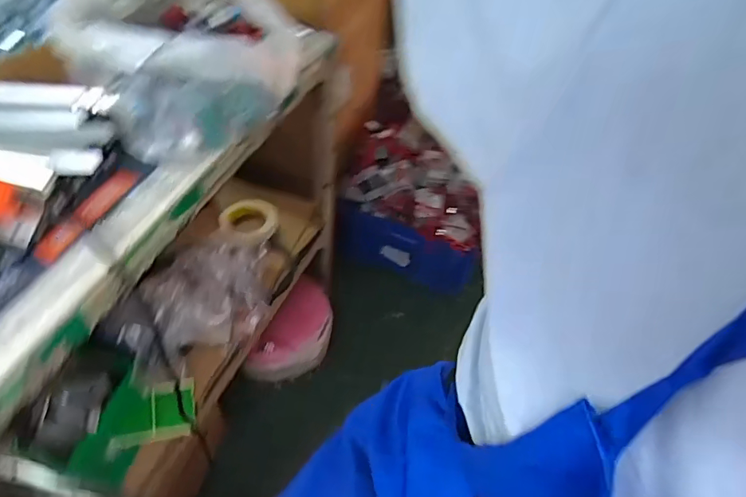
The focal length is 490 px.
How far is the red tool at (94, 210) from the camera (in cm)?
51.5
